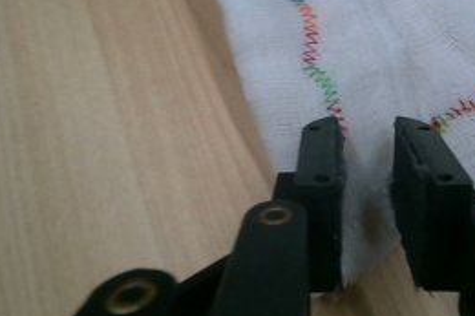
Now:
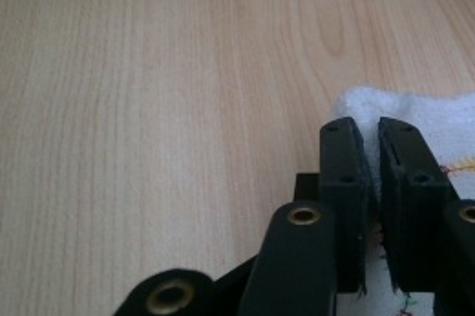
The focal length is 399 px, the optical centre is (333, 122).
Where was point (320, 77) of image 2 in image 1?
out of view
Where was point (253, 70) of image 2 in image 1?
out of view
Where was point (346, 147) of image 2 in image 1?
on the gripper
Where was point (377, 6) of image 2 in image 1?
out of view
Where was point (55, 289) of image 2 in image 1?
out of view
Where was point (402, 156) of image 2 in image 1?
on the gripper
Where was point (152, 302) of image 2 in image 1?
on the gripper
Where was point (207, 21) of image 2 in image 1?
out of view
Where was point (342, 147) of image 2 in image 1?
on the gripper
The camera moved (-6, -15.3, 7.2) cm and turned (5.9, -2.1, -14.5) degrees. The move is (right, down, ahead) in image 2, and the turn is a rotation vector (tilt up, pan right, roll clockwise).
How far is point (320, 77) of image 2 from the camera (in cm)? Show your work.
Match in image 1: out of view, so can't triangulate
Estimated depth: about 14.1 cm
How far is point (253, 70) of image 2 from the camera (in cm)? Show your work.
Match in image 1: out of view, so can't triangulate
Estimated depth: about 14.0 cm
